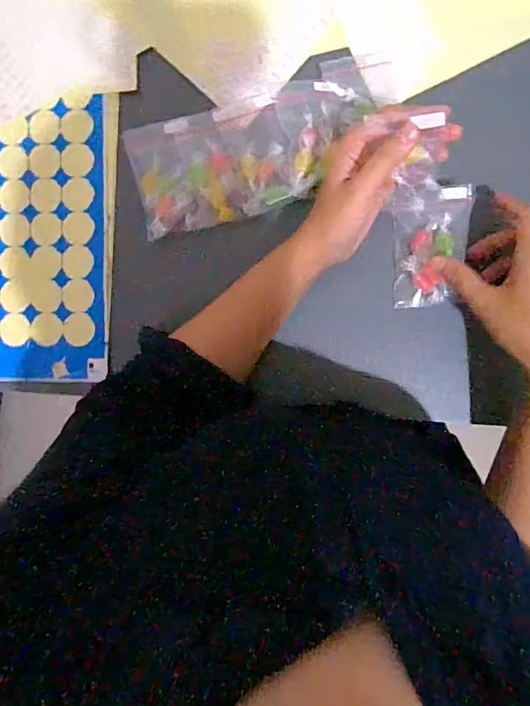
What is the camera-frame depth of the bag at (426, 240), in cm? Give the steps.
Edge pixels: (432, 190), (432, 305)
True span across the view ≈ 9.4 cm
Span in the image = 305 - 190 = 115 px
Focal length ≈ 470 px
Distance = focal length × true span / span in the image = 470 × 9.4 / 115 = 38.4 cm
